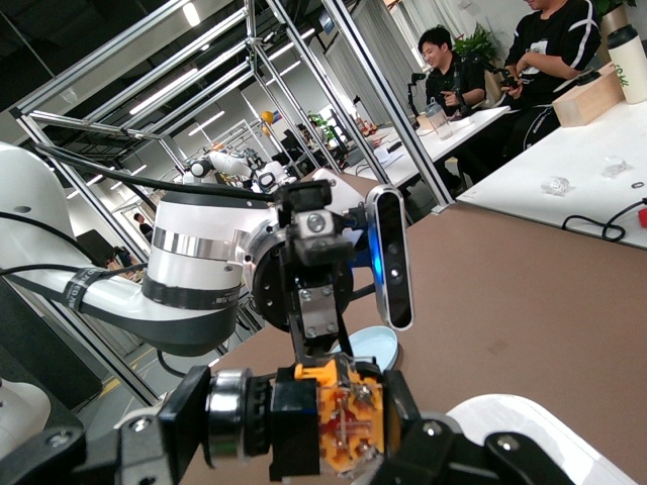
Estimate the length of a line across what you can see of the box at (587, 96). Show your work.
Real size ≈ 10.4 cm
Edges: (581, 86), (600, 114)
Size in pixels = √((600 - 581)² + (114 - 86)²) = 34 px
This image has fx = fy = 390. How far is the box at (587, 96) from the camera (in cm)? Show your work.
Distance = focal length · real size / size in pixels = 390 · 10.4 / 34 = 119.3 cm
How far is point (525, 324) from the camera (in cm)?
64.9
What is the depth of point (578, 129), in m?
1.180
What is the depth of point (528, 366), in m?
0.578
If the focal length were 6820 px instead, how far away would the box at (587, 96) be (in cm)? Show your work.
Distance = focal length · real size / size in pixels = 6820 · 10.4 / 34 = 2086.1 cm
